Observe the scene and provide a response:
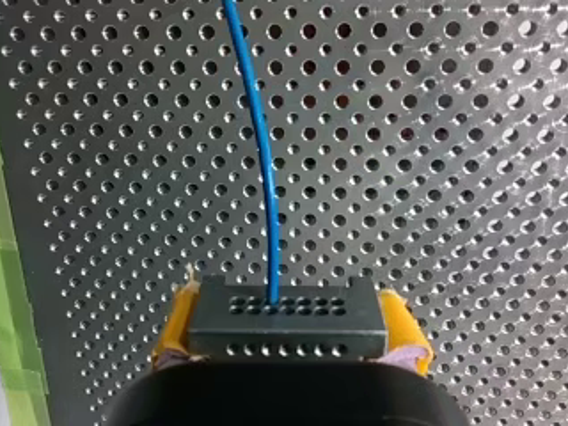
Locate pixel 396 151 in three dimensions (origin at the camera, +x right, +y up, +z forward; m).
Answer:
(0.071, 0.038, 0.337)

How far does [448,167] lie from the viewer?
0.34 metres

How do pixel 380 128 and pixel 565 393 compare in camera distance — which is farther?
pixel 565 393

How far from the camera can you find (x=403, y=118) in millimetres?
327

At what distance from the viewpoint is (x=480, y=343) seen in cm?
39.0

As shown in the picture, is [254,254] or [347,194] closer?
[347,194]

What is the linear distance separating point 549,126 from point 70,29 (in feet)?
0.96

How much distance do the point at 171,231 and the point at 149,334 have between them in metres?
0.10

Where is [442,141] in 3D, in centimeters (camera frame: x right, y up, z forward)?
(9.7, 4.4, 33.0)

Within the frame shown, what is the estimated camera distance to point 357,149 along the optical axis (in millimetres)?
343

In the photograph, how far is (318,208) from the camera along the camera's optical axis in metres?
0.36

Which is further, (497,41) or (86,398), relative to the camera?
(86,398)

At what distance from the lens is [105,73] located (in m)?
0.34

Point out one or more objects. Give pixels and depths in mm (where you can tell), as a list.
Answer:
- dark connector (286,309)
- table (480,178): 337 mm

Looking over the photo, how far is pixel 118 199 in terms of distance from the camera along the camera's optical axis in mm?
376

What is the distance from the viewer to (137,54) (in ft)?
1.08

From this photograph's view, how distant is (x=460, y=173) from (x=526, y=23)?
0.297 ft

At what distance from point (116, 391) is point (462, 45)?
0.38 m
